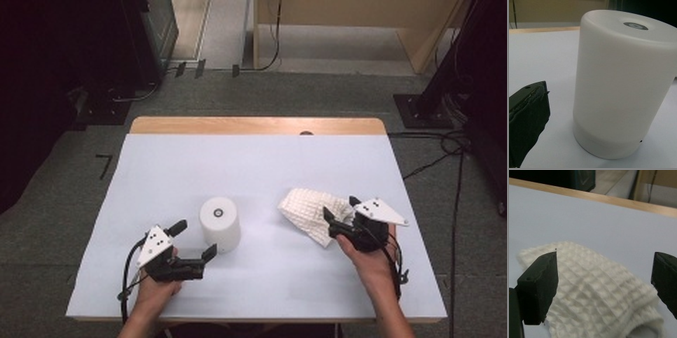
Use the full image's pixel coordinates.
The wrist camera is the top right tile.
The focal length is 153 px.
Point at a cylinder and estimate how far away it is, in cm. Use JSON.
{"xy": [624, 84], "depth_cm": 10.3}
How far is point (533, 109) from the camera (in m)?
0.08
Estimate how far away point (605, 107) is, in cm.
11.6
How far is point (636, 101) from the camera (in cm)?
11.1
